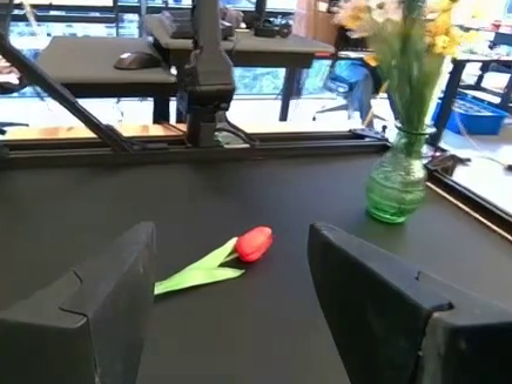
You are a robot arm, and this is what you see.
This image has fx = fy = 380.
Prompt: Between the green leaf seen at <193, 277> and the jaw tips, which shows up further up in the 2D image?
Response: the jaw tips

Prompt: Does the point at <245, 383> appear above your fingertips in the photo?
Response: no

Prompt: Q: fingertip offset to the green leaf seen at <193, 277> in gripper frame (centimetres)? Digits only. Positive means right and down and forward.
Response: (-2.4, +18.4, +23.3)

